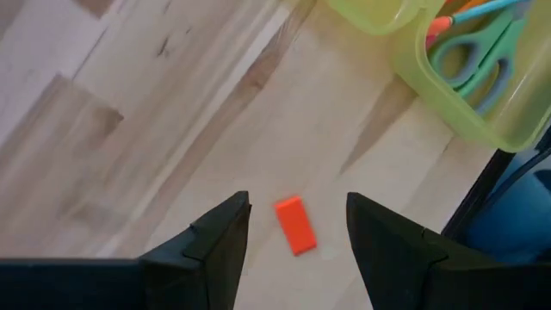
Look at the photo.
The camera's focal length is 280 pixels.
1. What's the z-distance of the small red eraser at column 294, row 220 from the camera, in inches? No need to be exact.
8 in
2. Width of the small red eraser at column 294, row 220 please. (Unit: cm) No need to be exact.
2 cm
